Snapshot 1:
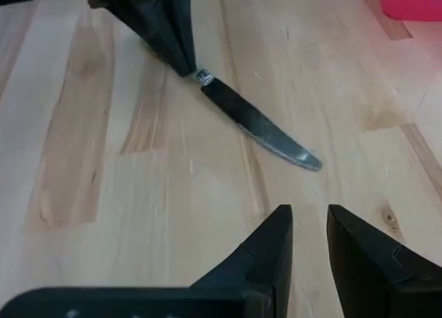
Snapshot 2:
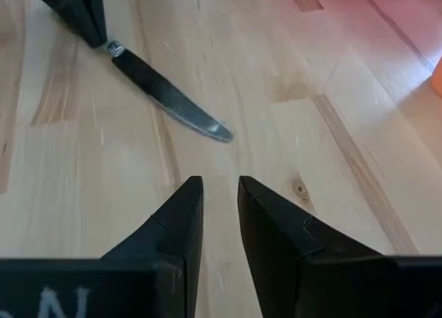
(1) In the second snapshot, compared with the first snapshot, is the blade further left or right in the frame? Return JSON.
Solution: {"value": "left"}
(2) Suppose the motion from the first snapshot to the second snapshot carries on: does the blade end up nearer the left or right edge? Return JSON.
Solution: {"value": "left"}
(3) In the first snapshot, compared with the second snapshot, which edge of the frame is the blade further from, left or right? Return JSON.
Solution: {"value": "left"}
